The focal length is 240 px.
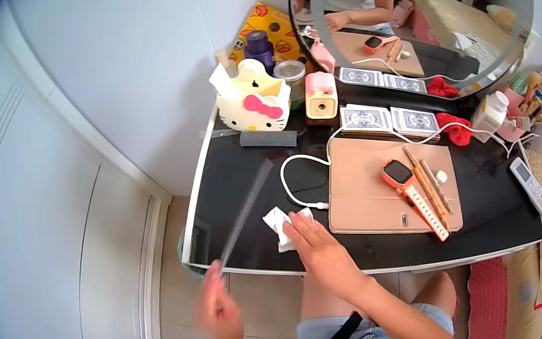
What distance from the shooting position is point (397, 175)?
33.7cm

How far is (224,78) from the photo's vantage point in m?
0.398

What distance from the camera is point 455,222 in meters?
0.303

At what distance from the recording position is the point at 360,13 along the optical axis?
59.1cm

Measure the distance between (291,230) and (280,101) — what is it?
208 millimetres

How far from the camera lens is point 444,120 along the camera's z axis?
0.393 metres

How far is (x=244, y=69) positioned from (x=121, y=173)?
0.949 m

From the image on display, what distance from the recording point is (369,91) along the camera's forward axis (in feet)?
1.476

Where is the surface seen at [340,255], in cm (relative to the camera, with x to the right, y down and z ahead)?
(9.4, 12.0, 30.1)

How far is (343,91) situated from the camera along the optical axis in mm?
456

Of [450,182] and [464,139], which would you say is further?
[464,139]

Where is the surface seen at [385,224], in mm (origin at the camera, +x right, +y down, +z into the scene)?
(179, 86, 333)

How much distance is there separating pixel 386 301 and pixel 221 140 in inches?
16.44

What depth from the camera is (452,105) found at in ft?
1.342

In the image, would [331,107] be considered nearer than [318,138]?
Yes

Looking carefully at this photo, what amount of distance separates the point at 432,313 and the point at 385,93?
0.555m

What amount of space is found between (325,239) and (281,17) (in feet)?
1.270

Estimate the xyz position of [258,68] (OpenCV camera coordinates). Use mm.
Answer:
(-27, -169, 372)

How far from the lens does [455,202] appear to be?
320 millimetres

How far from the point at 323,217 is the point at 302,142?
238 mm
